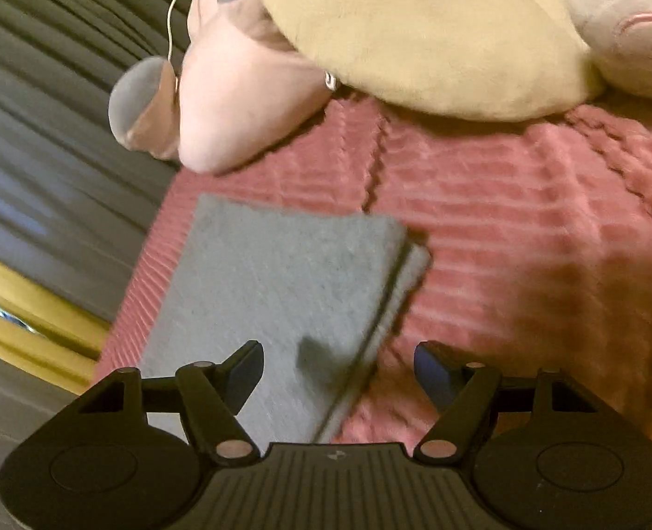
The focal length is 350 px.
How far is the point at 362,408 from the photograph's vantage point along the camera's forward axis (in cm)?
15.3

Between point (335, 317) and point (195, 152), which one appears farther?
point (195, 152)

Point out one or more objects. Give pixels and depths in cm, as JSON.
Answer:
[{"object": "large plush toy", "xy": [402, 35], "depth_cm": 13.5}]

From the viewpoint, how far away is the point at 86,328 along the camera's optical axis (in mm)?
1083

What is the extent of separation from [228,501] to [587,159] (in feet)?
0.606

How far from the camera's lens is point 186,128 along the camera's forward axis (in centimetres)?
31.6

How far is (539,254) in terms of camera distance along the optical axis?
0.127m

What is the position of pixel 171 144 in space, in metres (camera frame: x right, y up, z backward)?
(-0.172, 0.133, -0.337)

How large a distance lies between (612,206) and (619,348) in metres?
0.062

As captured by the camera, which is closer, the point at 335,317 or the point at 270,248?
the point at 335,317

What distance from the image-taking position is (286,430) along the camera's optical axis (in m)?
0.159

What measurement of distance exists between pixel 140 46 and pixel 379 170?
1.397 meters

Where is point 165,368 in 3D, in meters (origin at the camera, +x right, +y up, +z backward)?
(-0.143, -0.091, -0.271)

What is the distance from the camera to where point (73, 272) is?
3.406ft

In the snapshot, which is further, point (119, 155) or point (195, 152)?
point (119, 155)

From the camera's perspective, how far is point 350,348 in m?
0.160

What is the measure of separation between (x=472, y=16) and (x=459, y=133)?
0.074m

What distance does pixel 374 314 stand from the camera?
160 mm
